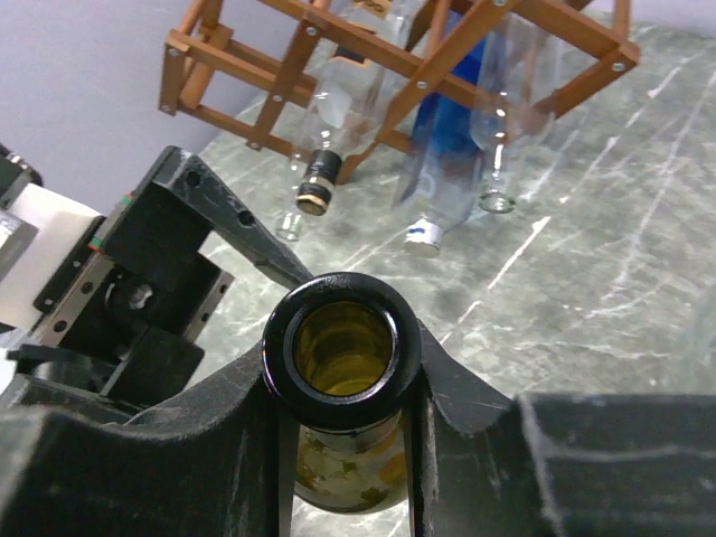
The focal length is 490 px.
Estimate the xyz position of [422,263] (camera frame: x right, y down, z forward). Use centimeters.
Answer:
(7.0, -0.5, 52.1)

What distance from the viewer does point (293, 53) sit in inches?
17.10

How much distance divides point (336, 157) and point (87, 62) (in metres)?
0.416

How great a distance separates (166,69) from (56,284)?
36.3 cm

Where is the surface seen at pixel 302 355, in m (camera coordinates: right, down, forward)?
(-0.012, 0.020, 0.111)

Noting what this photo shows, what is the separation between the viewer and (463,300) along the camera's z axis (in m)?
0.484

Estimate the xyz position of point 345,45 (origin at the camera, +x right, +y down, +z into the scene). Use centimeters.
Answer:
(-1.1, -19.0, 41.2)

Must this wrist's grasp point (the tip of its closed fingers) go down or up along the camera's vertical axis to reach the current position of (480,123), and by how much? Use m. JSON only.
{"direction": "up", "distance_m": 0.135}

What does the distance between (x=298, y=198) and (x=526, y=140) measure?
0.624ft

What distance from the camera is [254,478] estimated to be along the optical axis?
87 millimetres

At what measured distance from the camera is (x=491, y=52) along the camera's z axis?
15.97 inches

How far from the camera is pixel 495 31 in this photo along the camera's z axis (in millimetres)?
405

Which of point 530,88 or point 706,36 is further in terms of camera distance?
point 706,36

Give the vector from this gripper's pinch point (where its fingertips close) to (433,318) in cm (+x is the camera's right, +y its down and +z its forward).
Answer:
(7.7, 3.2, 33.9)

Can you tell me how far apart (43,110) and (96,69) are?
8.4 centimetres

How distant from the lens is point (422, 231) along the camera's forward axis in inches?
17.16

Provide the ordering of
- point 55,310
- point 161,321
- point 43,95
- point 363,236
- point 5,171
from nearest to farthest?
point 5,171 < point 55,310 < point 161,321 < point 363,236 < point 43,95

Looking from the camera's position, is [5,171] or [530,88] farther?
[530,88]

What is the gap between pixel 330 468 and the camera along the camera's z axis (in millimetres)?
152

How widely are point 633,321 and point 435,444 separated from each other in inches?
16.05

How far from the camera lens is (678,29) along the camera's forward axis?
52.5 centimetres

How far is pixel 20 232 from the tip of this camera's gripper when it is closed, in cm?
12.9

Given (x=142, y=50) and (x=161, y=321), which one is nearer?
(x=161, y=321)

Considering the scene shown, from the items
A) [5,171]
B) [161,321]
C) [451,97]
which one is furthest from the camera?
[451,97]

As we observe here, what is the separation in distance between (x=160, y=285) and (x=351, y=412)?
17.6cm

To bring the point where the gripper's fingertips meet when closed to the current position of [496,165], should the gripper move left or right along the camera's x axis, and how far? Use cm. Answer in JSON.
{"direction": "right", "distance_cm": 10.6}

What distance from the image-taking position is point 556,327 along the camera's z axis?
43.6 cm
